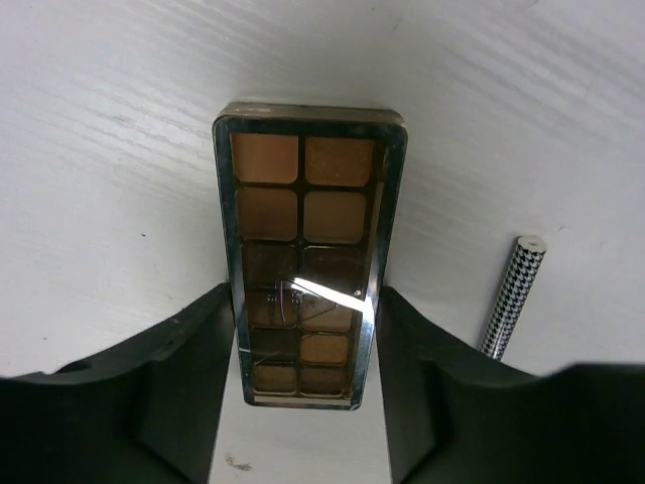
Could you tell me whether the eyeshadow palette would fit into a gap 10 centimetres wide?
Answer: Yes
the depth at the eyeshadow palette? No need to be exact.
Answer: 11 centimetres
